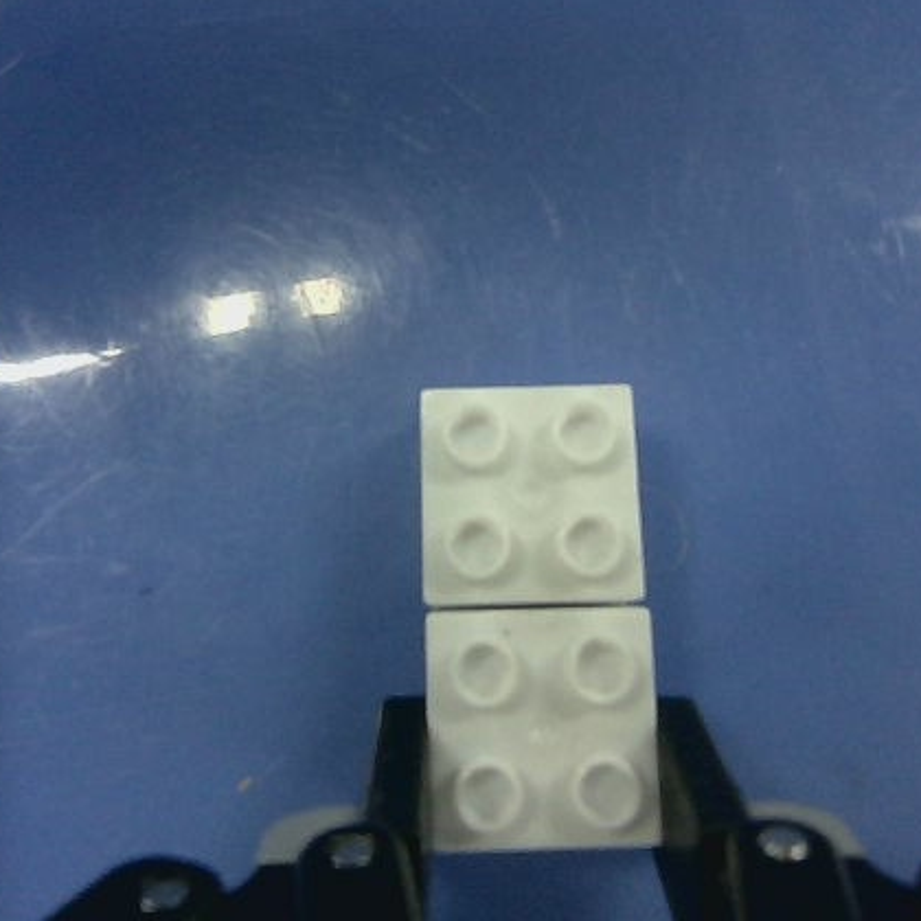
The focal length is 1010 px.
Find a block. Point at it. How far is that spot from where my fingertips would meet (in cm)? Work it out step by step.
Where the fingertips would meet: pixel (540, 769), depth ≈ 16.0 cm
Block: pixel (529, 470), depth ≈ 14.7 cm
Forward = object depth − fingertip depth = 14.7 − 16.0 = -1.3 cm
Right of the fingertips ≈ -0.2 cm
Down from the fingertips ≈ -4.8 cm
Straight-line distance = √(forward² + right² + down²) = √((-1.3)² + (-0.2)² + (-4.8)²) = 5.0 cm
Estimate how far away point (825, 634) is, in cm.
16.2
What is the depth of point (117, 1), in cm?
19.1
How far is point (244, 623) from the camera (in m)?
0.163
